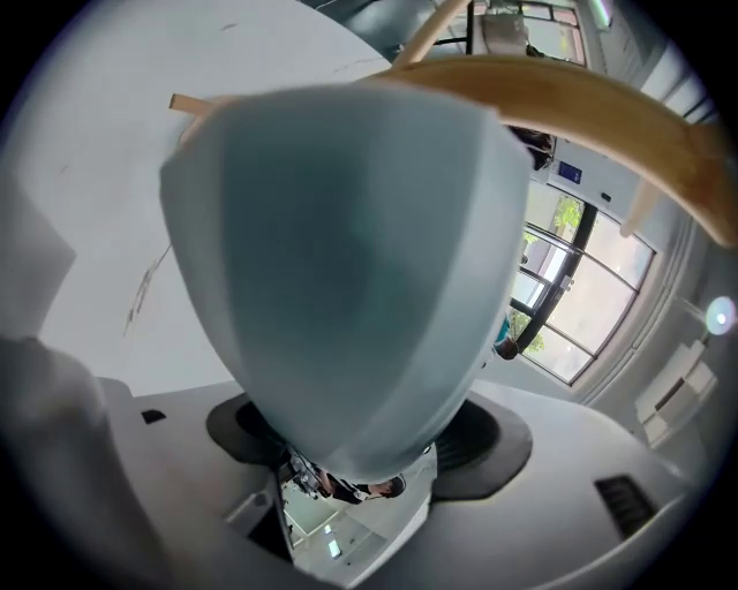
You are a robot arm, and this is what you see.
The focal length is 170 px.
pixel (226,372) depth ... 26.3 cm
